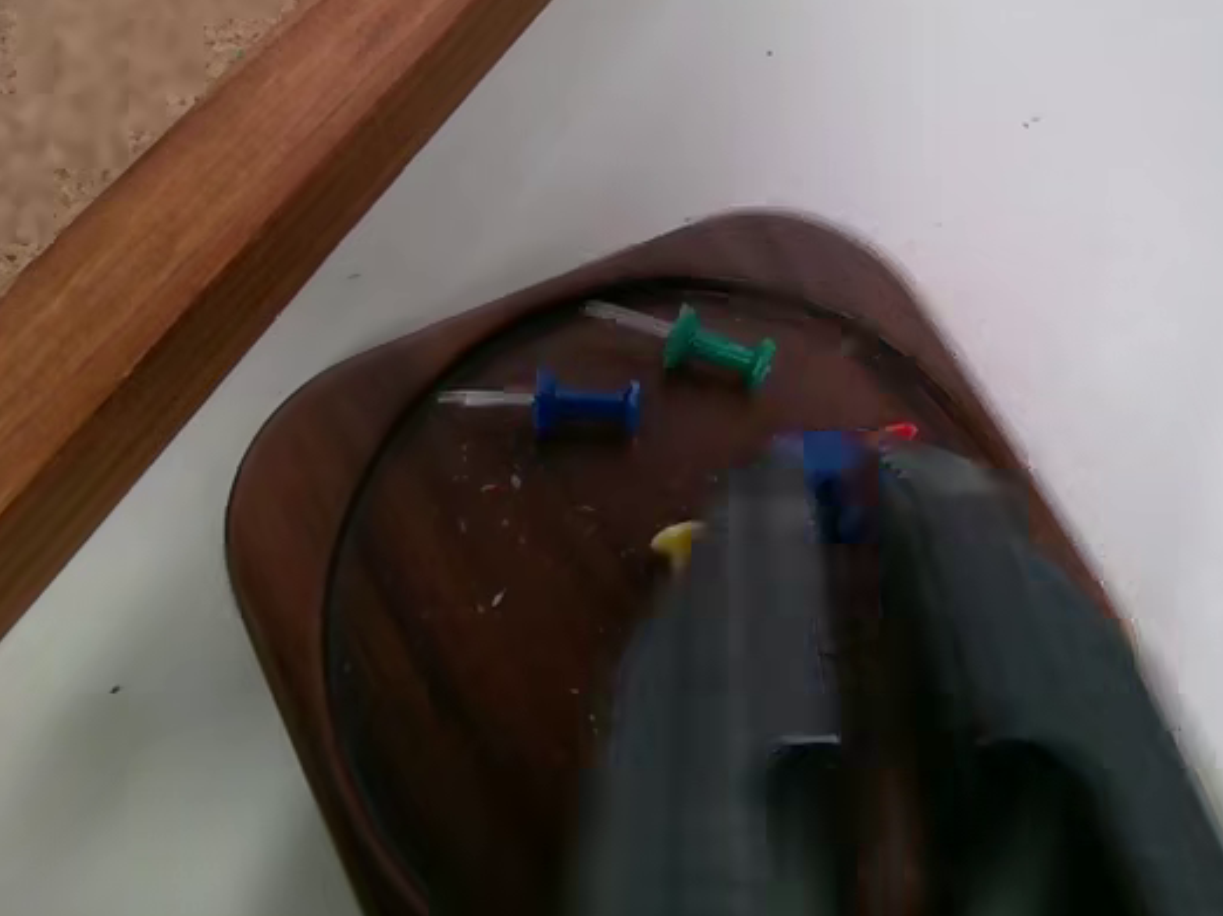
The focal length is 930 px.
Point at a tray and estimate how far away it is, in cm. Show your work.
Position in the image: (474, 619)
Endpoints: (303, 764), (941, 340)
Size in the image = √((941 - 303)² + (764 - 340)²) = 766 px
Real size ≈ 9.8 cm
Distance = focal length · real size / size in the image = 930 · 9.8 / 766 = 11.9 cm
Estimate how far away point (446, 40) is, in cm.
13.3
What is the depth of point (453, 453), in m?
0.117
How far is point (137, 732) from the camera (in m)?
0.101
